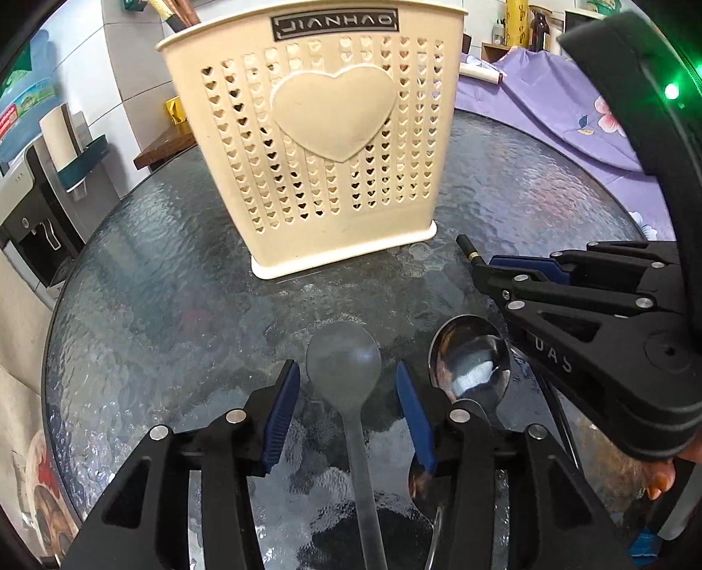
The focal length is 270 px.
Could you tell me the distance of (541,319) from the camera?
7.4 centimetres

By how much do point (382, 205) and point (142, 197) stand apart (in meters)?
0.378

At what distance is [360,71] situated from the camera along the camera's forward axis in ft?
0.297

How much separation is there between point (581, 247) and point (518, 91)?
23.92 inches

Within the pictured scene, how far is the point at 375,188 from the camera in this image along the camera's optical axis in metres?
0.145

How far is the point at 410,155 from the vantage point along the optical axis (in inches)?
5.27

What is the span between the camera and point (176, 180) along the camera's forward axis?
12.54 inches

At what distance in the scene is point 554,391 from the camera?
108 millimetres

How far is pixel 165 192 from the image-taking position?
0.301 meters

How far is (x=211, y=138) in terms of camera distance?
9.7 cm

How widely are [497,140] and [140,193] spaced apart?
56.5 cm

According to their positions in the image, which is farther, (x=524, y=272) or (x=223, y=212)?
(x=223, y=212)

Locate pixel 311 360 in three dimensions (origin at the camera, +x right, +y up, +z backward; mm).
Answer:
(-21, -39, -137)

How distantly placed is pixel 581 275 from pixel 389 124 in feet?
0.407

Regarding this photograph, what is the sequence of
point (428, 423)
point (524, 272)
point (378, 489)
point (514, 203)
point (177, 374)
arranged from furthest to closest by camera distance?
point (514, 203) > point (177, 374) > point (524, 272) > point (378, 489) > point (428, 423)

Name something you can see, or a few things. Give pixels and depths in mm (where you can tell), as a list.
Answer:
- cream utensil holder (319,143): 115 mm
- translucent plastic spoon (346,365): 131 mm
- metal spoon (470,356): 109 mm
- round glass table (151,285)
- water dispenser (31,219)

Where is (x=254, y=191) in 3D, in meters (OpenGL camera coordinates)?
(-0.048, 0.047, -0.126)

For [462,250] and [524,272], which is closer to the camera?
[524,272]
